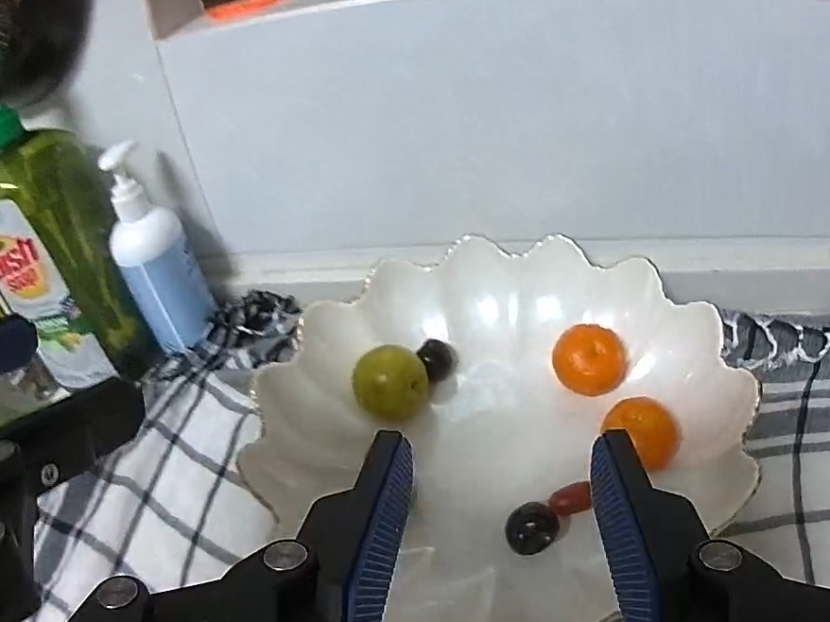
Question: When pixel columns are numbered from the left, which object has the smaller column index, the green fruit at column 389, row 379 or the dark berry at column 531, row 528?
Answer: The green fruit

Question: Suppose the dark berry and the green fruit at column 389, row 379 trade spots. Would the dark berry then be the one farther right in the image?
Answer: No

